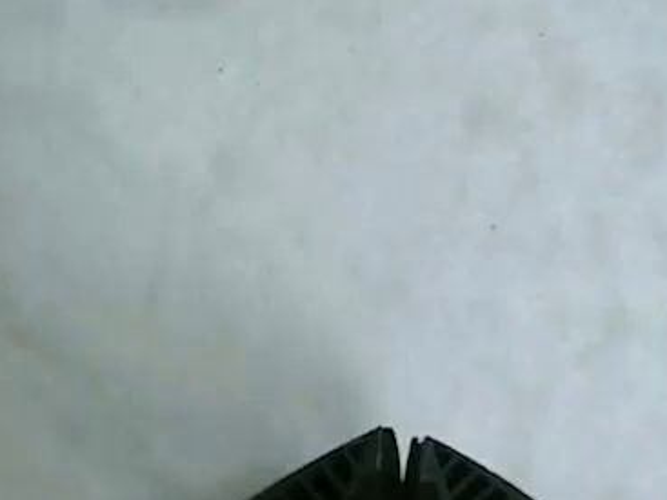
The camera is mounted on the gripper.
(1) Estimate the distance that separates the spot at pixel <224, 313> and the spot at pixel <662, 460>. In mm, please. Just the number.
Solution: 89
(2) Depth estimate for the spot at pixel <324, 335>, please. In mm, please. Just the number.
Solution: 147
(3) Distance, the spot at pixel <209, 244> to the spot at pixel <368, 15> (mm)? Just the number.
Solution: 53
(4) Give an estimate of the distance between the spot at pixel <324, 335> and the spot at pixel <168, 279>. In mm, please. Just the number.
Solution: 28
